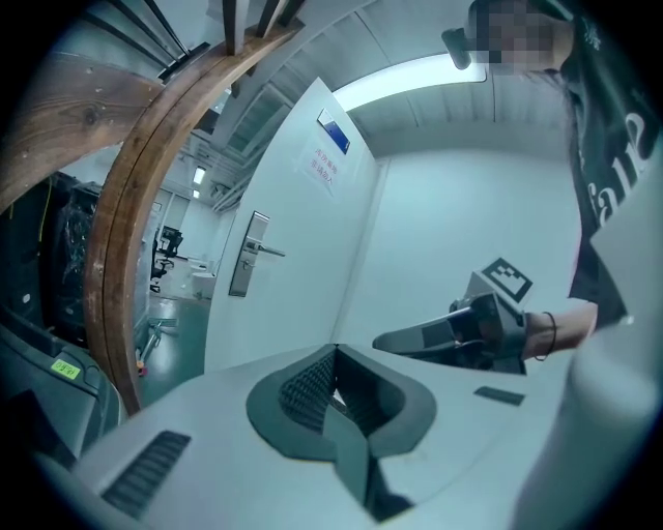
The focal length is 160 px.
1. What's farther from the viewpoint: pixel x=328, y=287 or pixel x=325, y=393?
pixel x=328, y=287
2. Please tell me the depth of pixel x=345, y=378 as seen from the camera.
92 mm
3. Along the viewing direction, how far away is pixel x=269, y=174?
554 mm
